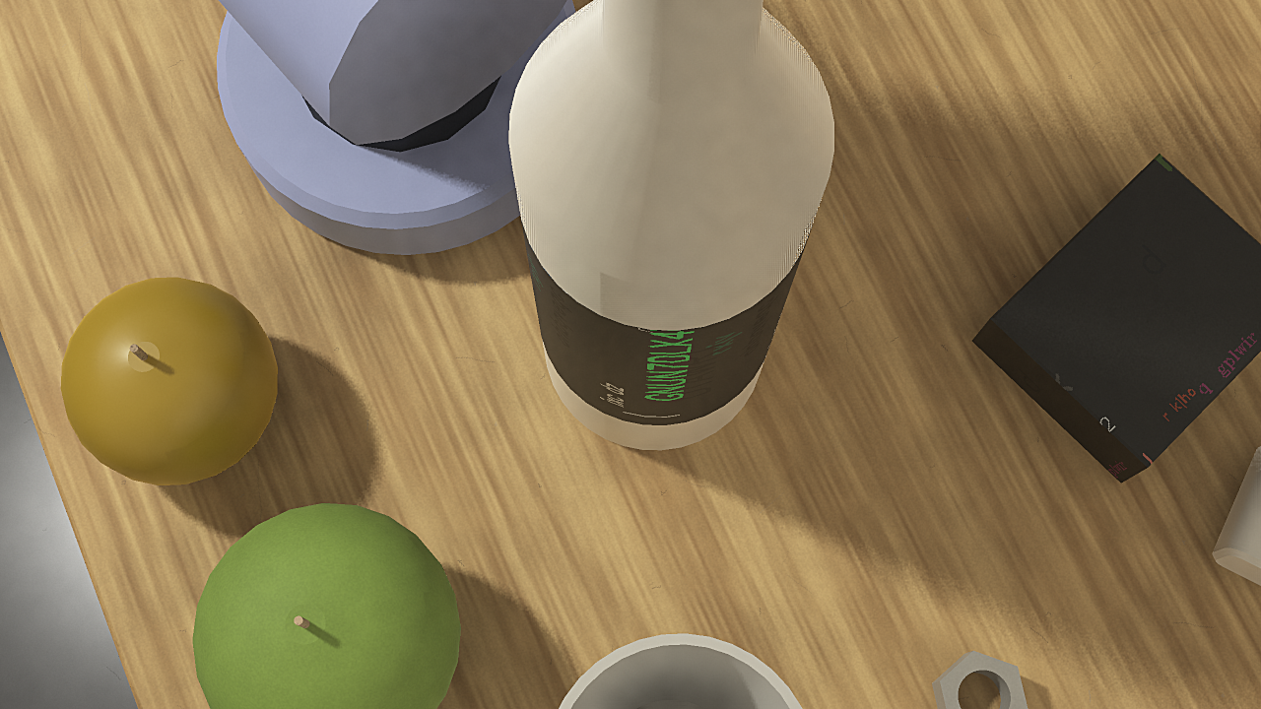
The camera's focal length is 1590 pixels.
the surface at (1161,495) distance to camera	537 mm
depth of the box near (1135,320)	522 mm
camera-to-surface at (325,706) distance	450 mm
camera-to-surface at (172,412) distance	482 mm
the surface at (644,201) observed depth	339 mm
the surface at (817,357) distance from the box near (1135,320)	106 mm
